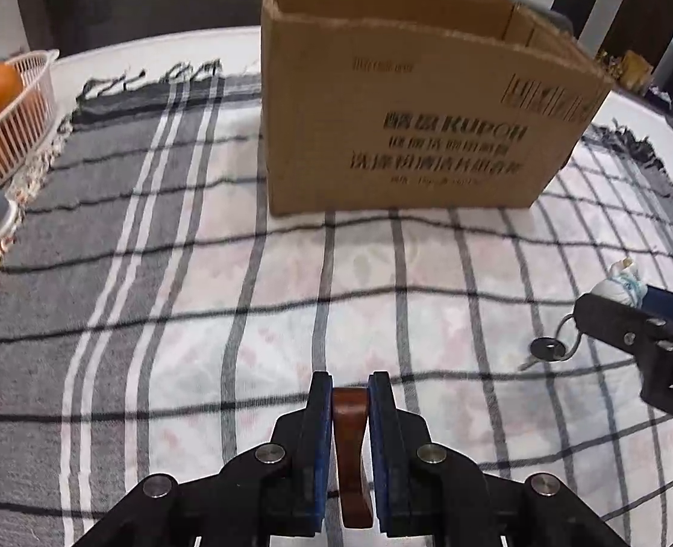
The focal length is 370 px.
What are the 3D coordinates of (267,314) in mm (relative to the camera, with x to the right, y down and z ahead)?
(-43, 25, 225)

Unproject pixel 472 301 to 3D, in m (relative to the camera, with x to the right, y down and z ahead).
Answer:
(0.094, 0.019, 0.245)

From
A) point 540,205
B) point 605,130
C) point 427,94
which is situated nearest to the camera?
point 427,94

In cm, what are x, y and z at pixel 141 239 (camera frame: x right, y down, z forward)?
(-14.3, -2.6, 24.5)

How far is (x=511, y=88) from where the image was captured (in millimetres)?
185

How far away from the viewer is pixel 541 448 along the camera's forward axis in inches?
7.52

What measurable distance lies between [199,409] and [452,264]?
19.6 centimetres

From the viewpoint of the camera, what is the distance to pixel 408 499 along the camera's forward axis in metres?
0.063

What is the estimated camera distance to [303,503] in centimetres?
6.2

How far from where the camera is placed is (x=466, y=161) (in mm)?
241

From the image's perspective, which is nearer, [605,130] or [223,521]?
[223,521]

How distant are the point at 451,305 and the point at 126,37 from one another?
2.098 feet

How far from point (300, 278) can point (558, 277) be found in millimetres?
208

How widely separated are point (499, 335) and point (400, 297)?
0.074 metres

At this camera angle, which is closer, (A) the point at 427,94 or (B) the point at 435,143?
(A) the point at 427,94

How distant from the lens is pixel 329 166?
230mm

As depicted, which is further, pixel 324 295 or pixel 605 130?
pixel 605 130

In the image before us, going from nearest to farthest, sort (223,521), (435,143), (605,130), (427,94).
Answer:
(223,521) < (427,94) < (435,143) < (605,130)

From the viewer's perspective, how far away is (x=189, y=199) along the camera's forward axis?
10.59 inches

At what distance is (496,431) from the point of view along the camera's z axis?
0.645 feet

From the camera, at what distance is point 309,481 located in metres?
0.068

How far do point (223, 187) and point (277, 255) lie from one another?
0.080 m

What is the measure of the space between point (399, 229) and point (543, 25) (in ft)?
0.760
